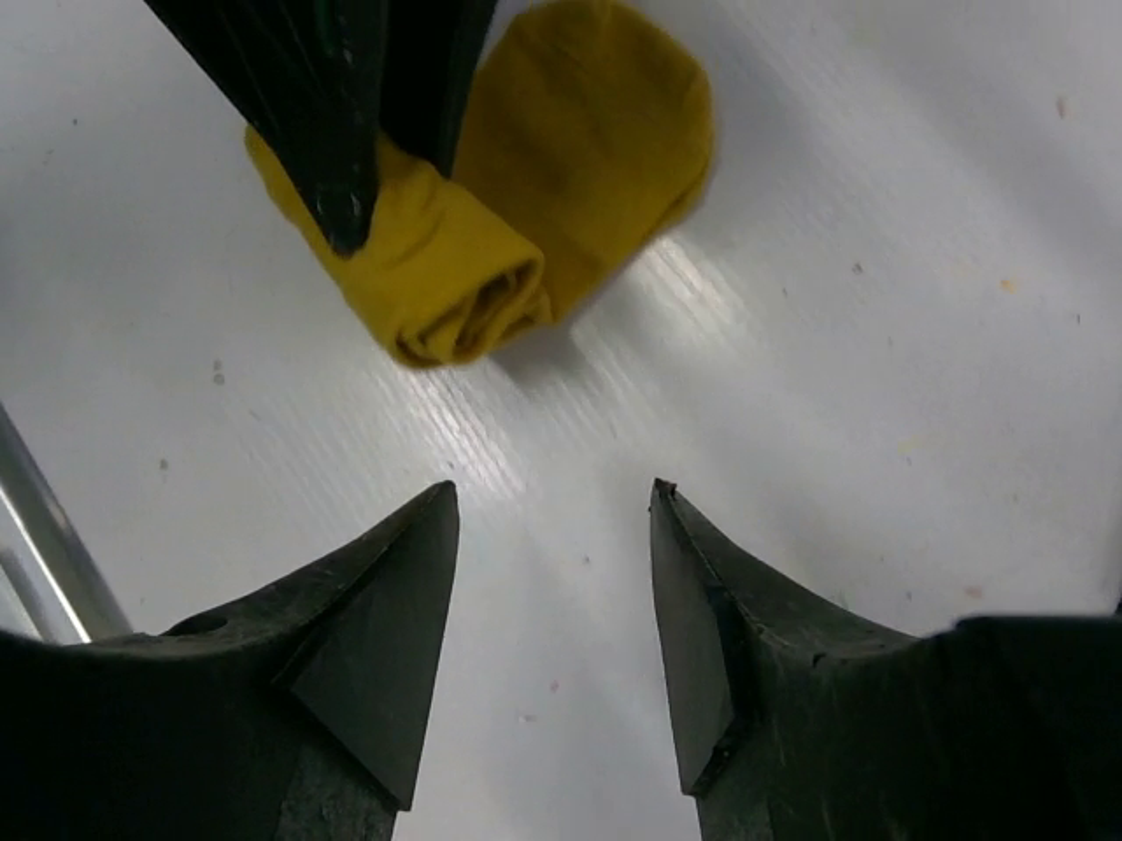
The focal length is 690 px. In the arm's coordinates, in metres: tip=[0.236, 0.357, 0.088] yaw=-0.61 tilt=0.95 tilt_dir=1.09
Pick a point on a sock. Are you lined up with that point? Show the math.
Sock: at (586, 139)
Spot straight below the gripper: (602, 489)
Offset right in the picture ≈ -0.004 m
Offset up in the picture ≈ 0.112 m
Picture right, in the arm's axes = (cos(yaw), sin(yaw)) = (cos(-0.61), sin(-0.61)) = (0.820, -0.573)
Picture up, in the arm's axes = (-sin(yaw), cos(yaw)) = (0.573, 0.820)
Move = offset right × picture right + offset up × picture up = -0.004 × (0.820, -0.573) + 0.112 × (0.573, 0.820) = (0.061, 0.094) m
Target = tip + move = (0.236, 0.357) + (0.061, 0.094) = (0.297, 0.451) m
Length of the move = √(0.061² + 0.094²) = 0.112 m
Lined up (within 0.02 m)? 0.112 ≥ 0.02, so no
